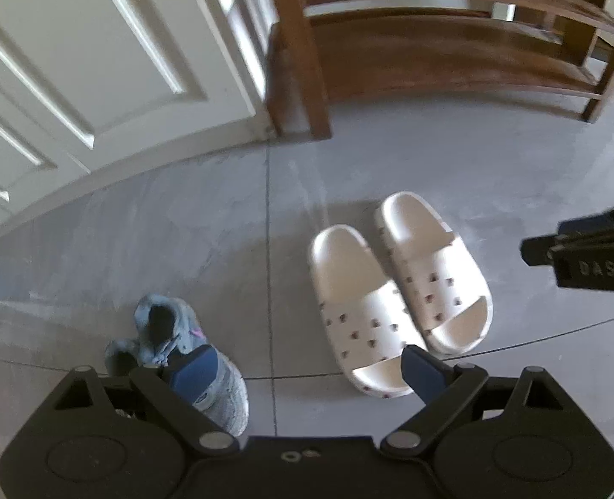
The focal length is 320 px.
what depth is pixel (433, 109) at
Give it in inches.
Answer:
21.6 inches
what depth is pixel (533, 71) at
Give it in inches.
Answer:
17.1 inches
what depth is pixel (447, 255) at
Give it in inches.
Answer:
13.8 inches
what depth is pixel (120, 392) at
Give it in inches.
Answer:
3.1 inches
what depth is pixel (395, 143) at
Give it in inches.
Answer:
20.8 inches
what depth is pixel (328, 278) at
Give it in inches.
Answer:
16.3 inches
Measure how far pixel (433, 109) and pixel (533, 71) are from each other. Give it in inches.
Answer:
9.6 inches
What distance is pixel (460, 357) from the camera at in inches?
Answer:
14.7 inches
